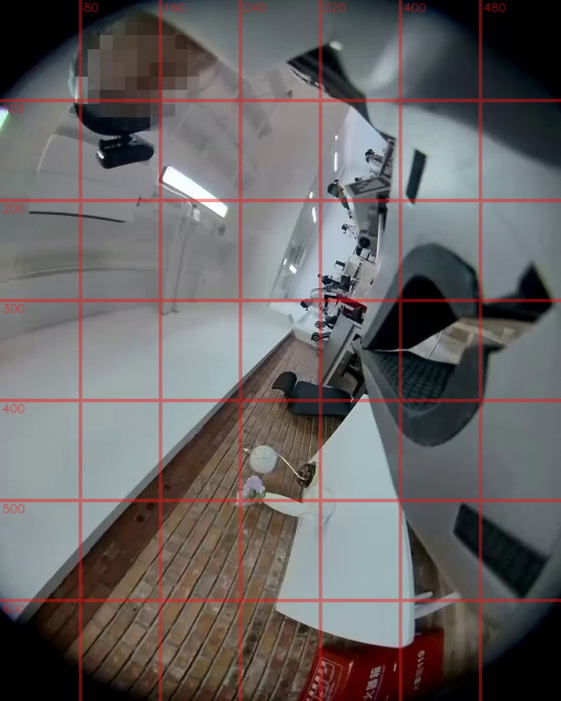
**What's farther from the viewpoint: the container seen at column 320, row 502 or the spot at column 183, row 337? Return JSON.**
{"result": "spot at column 183, row 337"}

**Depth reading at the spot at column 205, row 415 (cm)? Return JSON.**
{"result_cm": 86}

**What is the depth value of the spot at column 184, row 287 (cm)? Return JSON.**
{"result_cm": 231}

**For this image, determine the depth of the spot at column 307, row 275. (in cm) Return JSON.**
{"result_cm": 590}

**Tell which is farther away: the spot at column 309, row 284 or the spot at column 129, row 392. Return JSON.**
{"result": "spot at column 309, row 284"}

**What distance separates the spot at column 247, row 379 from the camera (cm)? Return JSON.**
{"result_cm": 146}

